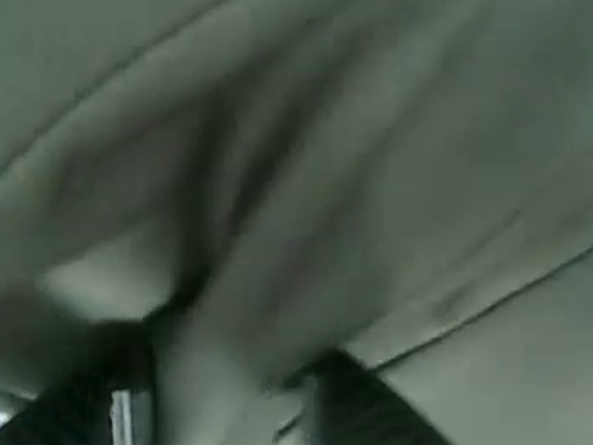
How far away does the spot at [544, 250] sit from the point where this was shot (inches)?
5.2 inches
What distance separates the spot at [530, 357] from the camera (inches)?
5.8 inches
What's the z-distance of the spot at [515, 428] from the camera (inches)?
6.1 inches
How much distance lies between the spot at [493, 313] and the spot at [515, 428], point to point (inches)?
1.2 inches
i need the depth for the spot at [372, 194]
Report lengths in inches.
4.5 inches
What's the camera's distance to the spot at [546, 260] (inches)?
5.3 inches
